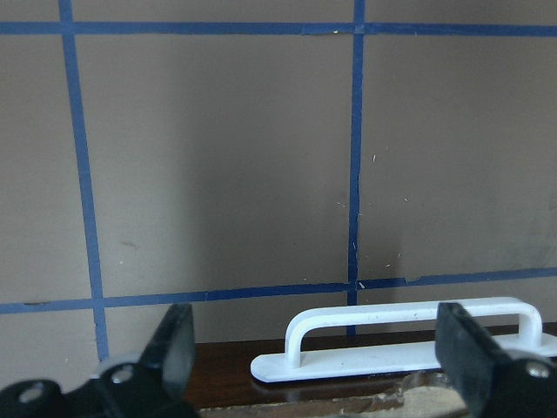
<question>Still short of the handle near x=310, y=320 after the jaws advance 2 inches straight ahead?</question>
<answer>Yes.</answer>
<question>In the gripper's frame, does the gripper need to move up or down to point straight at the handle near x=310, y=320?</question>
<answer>Down.</answer>
